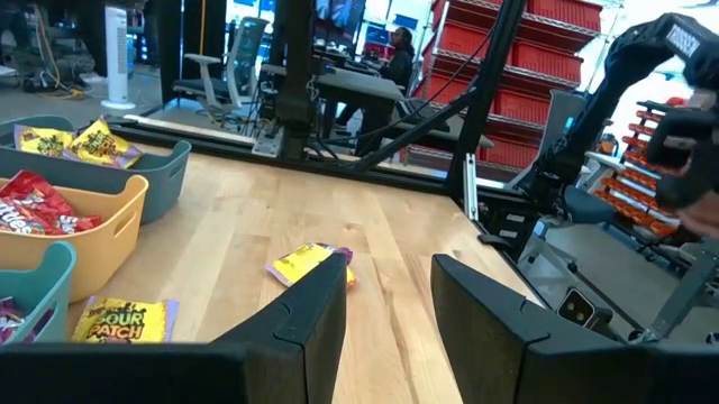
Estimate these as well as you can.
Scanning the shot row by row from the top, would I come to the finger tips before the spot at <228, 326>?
Yes
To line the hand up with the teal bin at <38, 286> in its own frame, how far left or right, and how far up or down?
253 millimetres left, 94 millimetres down
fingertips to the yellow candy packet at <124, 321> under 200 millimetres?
No
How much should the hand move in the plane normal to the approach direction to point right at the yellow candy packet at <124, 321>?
206 millimetres left, 134 millimetres down
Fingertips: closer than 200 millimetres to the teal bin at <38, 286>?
No
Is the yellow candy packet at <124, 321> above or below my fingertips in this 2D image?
Below
